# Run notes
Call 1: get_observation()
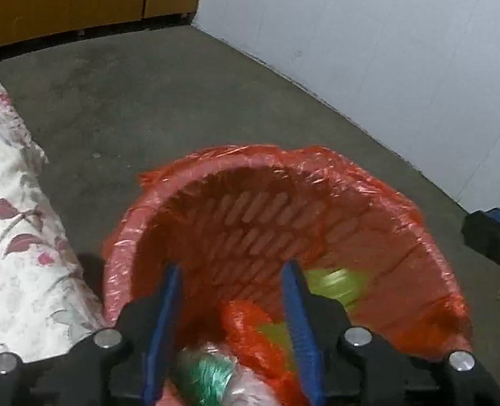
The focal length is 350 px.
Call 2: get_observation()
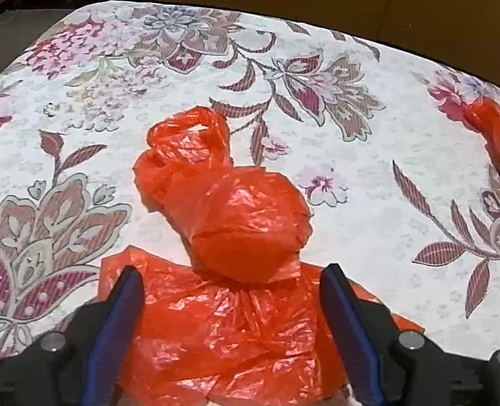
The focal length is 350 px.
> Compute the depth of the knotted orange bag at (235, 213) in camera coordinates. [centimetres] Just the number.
12.1
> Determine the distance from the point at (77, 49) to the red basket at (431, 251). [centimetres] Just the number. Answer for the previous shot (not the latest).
169.7
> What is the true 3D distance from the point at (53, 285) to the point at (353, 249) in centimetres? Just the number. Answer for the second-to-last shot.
28.2
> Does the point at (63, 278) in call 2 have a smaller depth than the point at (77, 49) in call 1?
yep
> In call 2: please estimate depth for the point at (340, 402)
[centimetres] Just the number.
11.9
